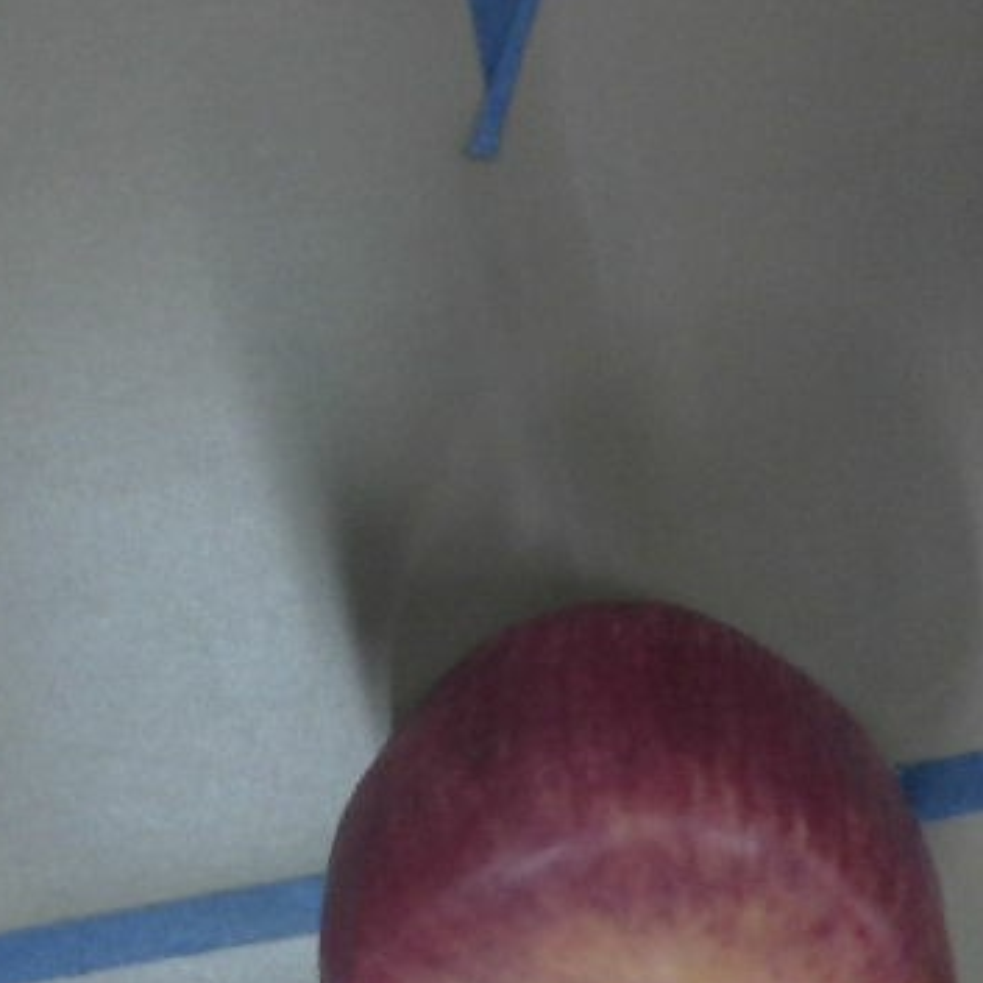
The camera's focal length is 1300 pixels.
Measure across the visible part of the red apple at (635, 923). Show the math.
Real size ~ 6.5 cm
Edge pixels: (324, 923), (942, 923)
Size in pixels = 942 - 324 = 618 px
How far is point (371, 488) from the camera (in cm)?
17.2
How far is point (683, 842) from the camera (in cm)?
12.4
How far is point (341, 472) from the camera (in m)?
0.171
